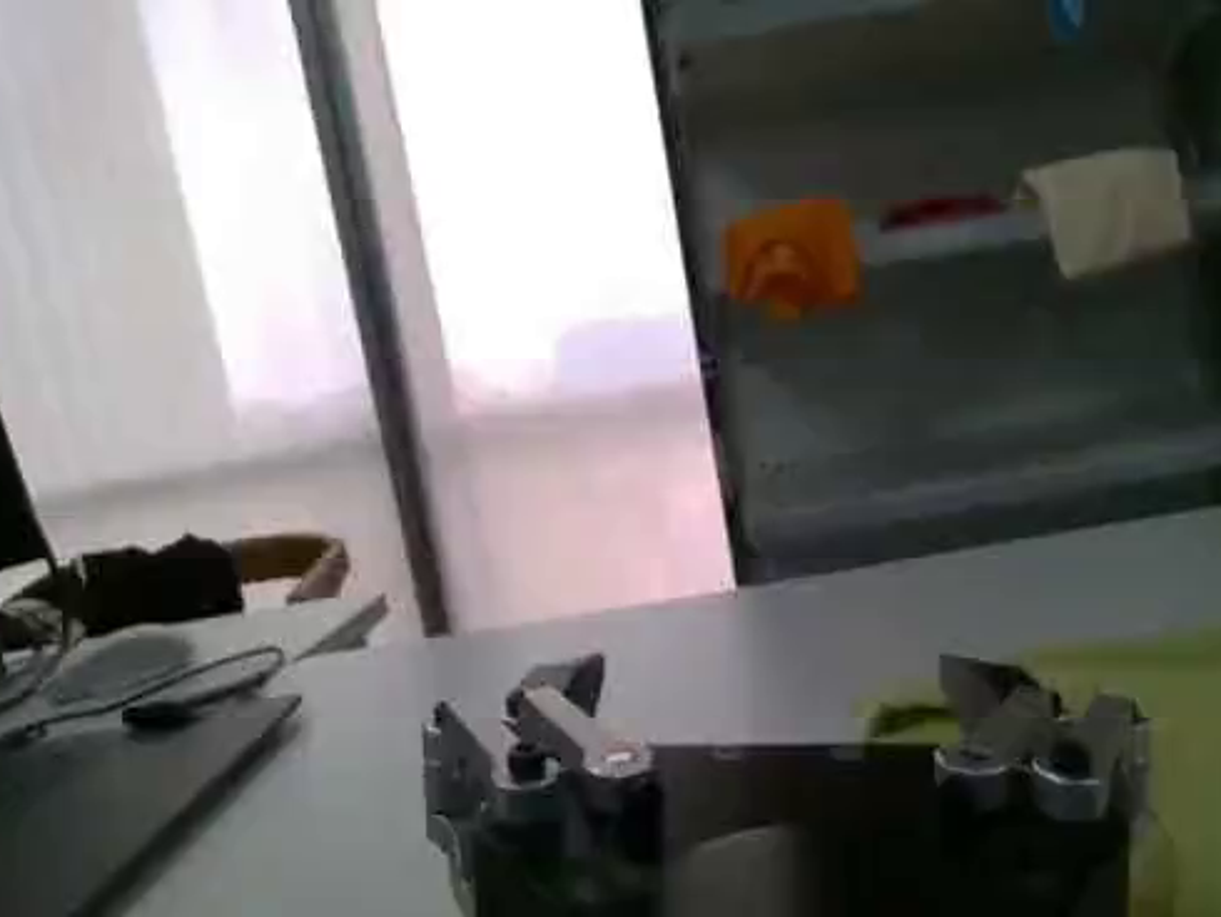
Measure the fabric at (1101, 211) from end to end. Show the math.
Actual span ~ 19.4 cm
Edges: (1046, 225), (1182, 191)
Span in pixels = sqrt((1182 - 1046)**2 + (225 - 191)**2) = 140 px
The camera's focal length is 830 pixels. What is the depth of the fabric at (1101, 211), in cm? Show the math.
Distance = focal length * actual span / span in pixels = 830 * 19.4 / 140 = 115.0 cm
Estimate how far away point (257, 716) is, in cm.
49.0
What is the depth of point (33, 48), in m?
1.700
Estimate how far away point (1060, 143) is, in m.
1.497
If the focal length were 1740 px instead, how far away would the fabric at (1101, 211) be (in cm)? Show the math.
Distance = focal length * actual span / span in pixels = 1740 * 19.4 / 140 = 241.1 cm
